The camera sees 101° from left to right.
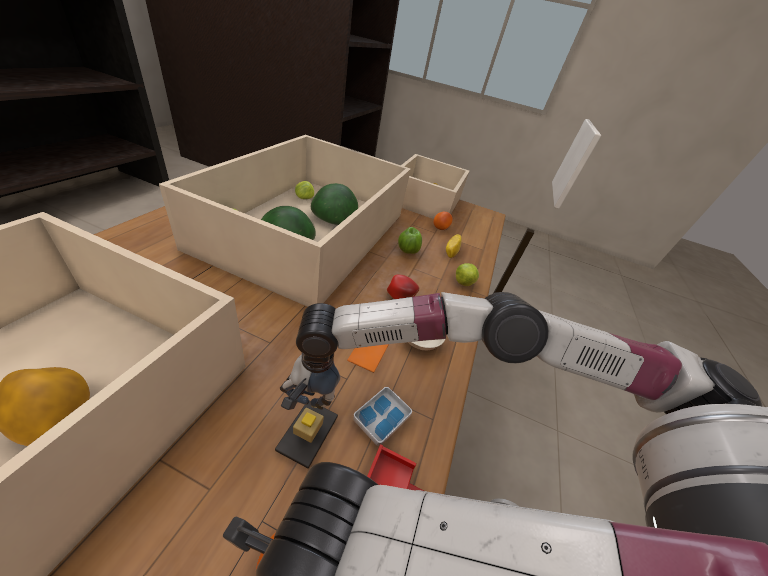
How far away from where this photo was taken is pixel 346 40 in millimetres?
2234

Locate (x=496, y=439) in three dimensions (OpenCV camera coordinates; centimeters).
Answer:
(56.7, 76.3, 160.3)

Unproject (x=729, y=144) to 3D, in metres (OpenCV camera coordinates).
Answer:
(2.872, -1.193, 2.646)

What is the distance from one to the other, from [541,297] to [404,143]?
2256mm

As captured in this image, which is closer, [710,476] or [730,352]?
[710,476]

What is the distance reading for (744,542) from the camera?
117mm

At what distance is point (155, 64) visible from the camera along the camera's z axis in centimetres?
363.7

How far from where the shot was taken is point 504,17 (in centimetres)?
272.2

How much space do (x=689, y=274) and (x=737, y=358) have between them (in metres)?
1.32

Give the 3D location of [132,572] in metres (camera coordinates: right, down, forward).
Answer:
(-0.433, 0.489, 0.548)

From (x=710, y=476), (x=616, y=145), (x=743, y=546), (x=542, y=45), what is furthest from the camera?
(x=616, y=145)

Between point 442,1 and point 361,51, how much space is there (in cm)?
81.0

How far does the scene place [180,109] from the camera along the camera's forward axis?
121.34 inches

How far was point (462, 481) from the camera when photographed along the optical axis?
1.42 m

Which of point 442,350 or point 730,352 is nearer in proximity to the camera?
point 442,350

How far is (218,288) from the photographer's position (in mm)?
1088

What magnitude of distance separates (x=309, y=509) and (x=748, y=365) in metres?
3.62

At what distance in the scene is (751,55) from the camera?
2.35 m

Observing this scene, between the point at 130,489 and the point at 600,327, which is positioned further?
the point at 600,327

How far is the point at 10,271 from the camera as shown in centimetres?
79.5

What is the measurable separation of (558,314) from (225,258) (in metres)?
2.37

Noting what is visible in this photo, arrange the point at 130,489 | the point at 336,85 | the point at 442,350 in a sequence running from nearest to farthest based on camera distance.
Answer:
the point at 130,489, the point at 442,350, the point at 336,85

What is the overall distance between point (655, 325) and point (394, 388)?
2.76 metres
